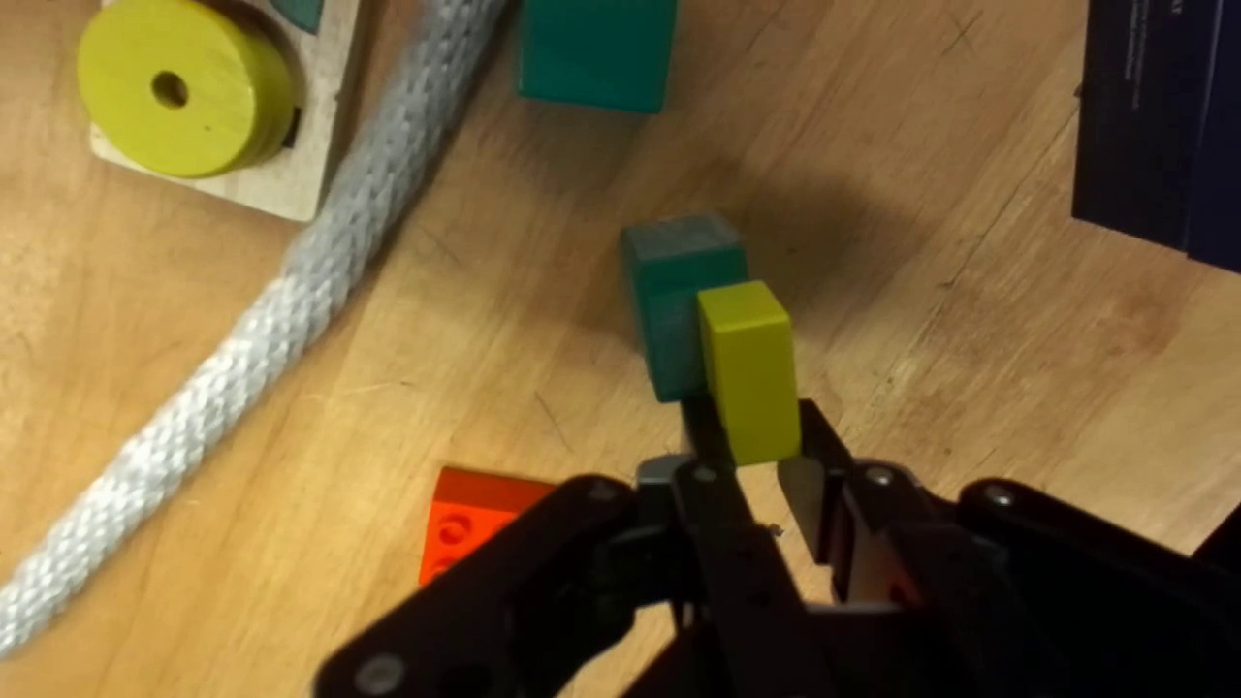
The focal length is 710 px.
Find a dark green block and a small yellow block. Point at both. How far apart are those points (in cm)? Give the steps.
Dark green block: at (596, 42), depth ≈ 15.9 cm
Small yellow block: at (747, 328), depth ≈ 14.7 cm
Difference across the image ≈ 7.2 cm
Depth difference = 15.9 - 14.7 = 1.2 cm
Distance = √(difference across the image² + depth difference²) = √(7.2² + 1.2²) = 7.3 cm
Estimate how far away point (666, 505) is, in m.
0.127
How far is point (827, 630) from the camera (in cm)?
9.2
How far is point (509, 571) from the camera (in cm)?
10.0
